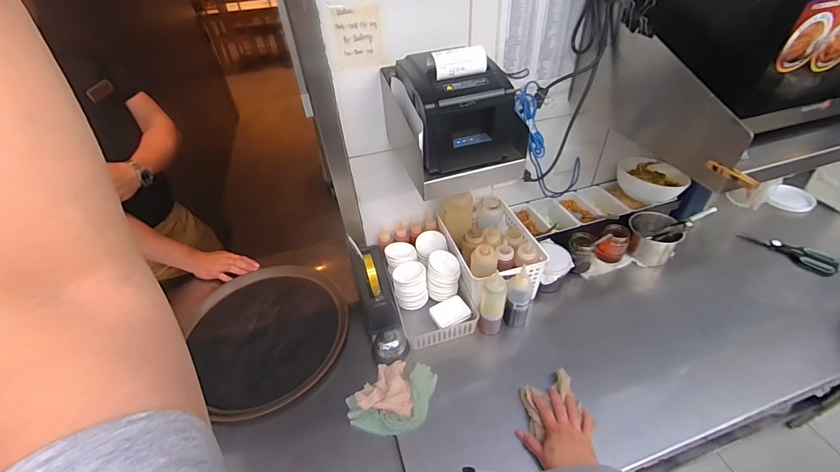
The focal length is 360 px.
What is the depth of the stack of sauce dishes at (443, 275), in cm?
84.0
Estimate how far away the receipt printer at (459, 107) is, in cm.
58.6
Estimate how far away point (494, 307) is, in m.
0.74
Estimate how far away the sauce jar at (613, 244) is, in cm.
92.4
